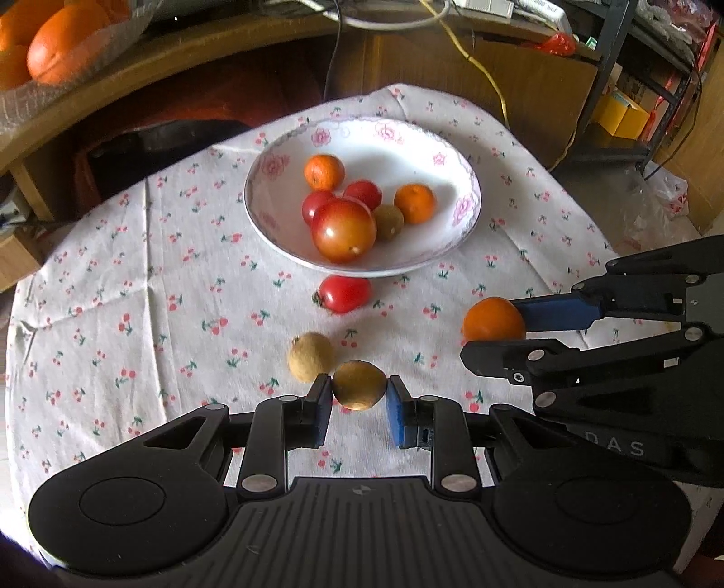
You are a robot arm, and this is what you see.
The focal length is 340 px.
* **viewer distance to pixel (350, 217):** 8 inches.
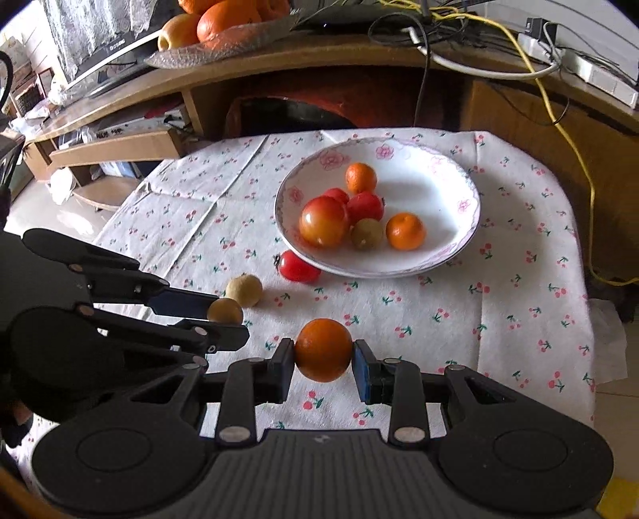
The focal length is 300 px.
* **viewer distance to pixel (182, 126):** 17 inches.
